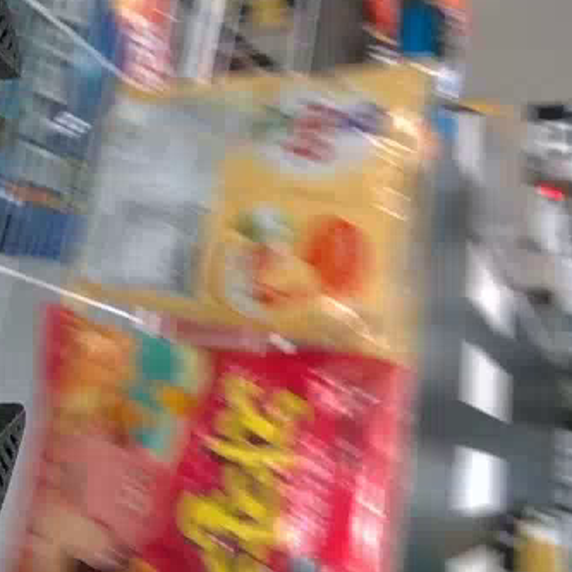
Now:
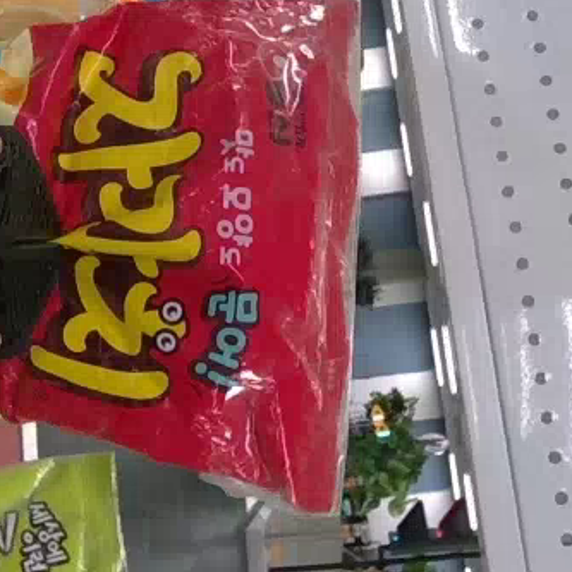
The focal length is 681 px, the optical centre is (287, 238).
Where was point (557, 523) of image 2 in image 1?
out of view
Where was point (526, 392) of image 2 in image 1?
out of view
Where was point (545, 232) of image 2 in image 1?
out of view
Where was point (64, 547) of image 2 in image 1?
out of view
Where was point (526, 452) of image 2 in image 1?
out of view
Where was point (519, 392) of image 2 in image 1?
out of view
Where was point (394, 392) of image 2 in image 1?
out of view
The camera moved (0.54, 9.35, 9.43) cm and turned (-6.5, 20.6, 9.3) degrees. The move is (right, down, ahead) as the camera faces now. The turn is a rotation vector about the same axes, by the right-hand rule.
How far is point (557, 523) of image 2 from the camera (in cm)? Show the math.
Match in image 1: out of view, so can't triangulate
Depth ≈ 26.8 cm
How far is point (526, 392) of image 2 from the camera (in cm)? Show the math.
Match in image 1: out of view, so can't triangulate
Depth ≈ 27.8 cm
